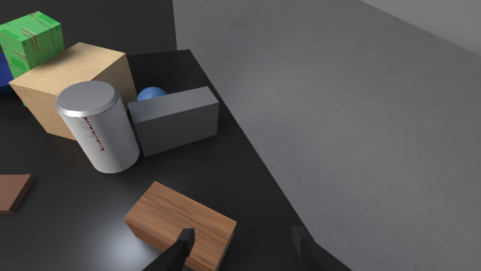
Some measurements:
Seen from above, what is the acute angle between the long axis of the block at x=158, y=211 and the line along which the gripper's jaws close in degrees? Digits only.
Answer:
25
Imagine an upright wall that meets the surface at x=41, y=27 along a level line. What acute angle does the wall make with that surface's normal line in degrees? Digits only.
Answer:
22
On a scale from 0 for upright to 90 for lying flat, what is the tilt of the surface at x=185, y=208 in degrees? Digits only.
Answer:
90
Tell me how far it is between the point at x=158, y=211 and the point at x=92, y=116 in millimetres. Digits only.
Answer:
128
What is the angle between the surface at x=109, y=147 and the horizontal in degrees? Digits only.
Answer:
90
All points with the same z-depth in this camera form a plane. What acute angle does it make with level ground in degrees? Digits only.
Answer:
43
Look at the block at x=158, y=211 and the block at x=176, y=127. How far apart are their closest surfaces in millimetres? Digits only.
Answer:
85
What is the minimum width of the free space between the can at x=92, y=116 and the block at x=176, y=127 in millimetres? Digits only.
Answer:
5
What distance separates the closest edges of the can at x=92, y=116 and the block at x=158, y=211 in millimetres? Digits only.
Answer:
77
